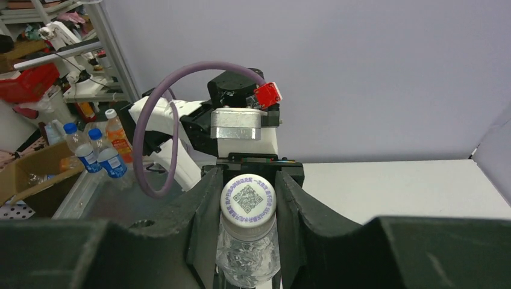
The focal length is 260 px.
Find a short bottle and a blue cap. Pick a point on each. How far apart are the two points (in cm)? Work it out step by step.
Short bottle: at (79, 144), depth ≈ 77.0 cm
Blue cap: at (70, 126), depth ≈ 73.3 cm
Difference in the image plane ≈ 5.0 cm
Depth difference = 77.0 - 73.3 = 3.7 cm
Straight-line distance = √(difference in the image plane² + depth difference²) = √(5.0² + 3.7²) = 6.2 cm
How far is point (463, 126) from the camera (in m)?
0.78
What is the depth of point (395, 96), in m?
0.72
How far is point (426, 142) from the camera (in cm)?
82.5
